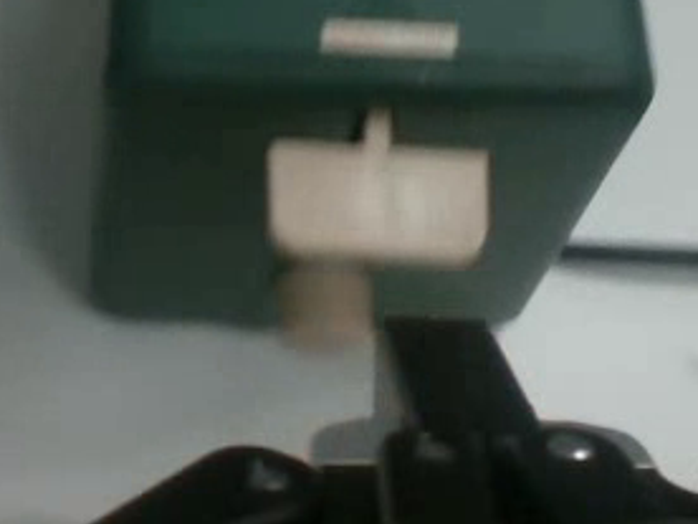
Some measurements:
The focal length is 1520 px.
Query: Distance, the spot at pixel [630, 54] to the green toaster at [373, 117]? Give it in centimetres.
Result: About 6.0cm apart.
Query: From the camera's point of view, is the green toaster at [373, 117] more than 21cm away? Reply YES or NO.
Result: YES.
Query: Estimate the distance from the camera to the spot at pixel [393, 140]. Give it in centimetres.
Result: Roughly 36.9cm from the viewpoint.
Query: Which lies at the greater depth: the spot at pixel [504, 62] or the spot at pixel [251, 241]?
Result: It would be the spot at pixel [251, 241].
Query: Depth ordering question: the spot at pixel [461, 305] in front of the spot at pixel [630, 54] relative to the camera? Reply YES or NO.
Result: NO.
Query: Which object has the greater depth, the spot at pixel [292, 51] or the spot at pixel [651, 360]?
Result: The spot at pixel [651, 360].
